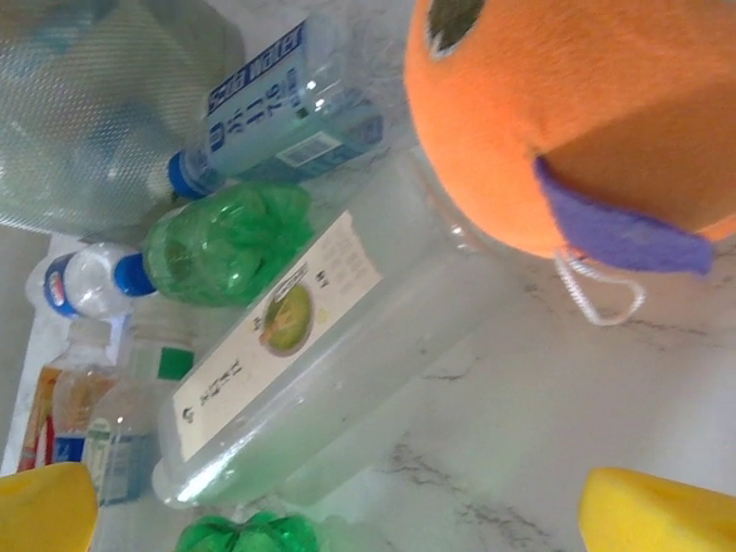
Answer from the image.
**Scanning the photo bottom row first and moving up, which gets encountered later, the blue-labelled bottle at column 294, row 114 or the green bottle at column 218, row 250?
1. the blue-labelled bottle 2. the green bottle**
1

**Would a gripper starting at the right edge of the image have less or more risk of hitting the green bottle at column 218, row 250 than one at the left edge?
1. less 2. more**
1

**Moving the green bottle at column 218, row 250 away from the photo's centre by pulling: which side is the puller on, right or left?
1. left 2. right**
1

